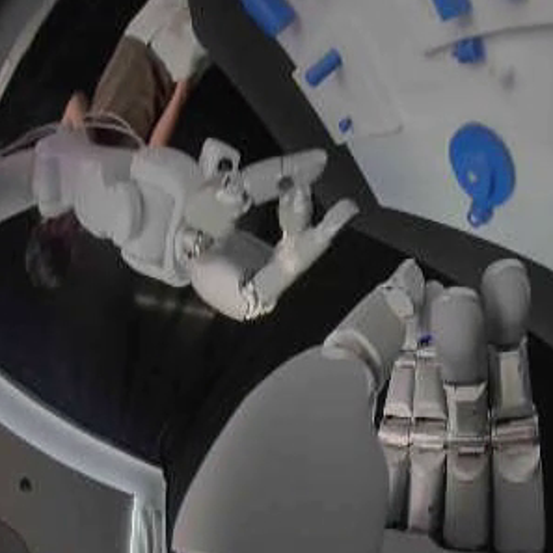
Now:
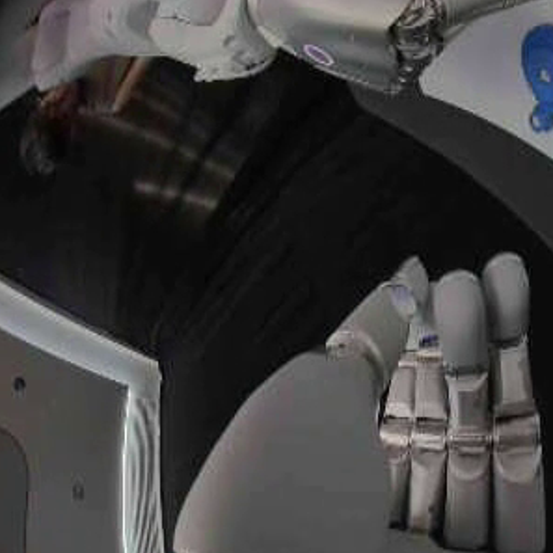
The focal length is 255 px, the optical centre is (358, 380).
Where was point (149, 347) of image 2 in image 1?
[154, 456]
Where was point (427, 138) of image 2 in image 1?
[392, 243]
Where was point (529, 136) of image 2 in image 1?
[473, 230]
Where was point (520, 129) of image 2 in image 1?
[464, 226]
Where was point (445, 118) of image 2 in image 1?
[404, 224]
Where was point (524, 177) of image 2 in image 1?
[479, 265]
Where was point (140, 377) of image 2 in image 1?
[145, 486]
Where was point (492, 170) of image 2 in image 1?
[451, 264]
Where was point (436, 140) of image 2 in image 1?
[400, 244]
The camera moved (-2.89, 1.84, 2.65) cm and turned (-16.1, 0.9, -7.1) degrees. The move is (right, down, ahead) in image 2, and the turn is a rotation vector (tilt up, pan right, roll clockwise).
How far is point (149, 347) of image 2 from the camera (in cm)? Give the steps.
In image 1: (154, 456)
Lens distortion: too large to triangulate
Depth ≈ 123.4 cm
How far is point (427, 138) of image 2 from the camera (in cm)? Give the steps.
In image 1: (392, 243)
Lens distortion: too large to triangulate
Depth ≈ 36.9 cm
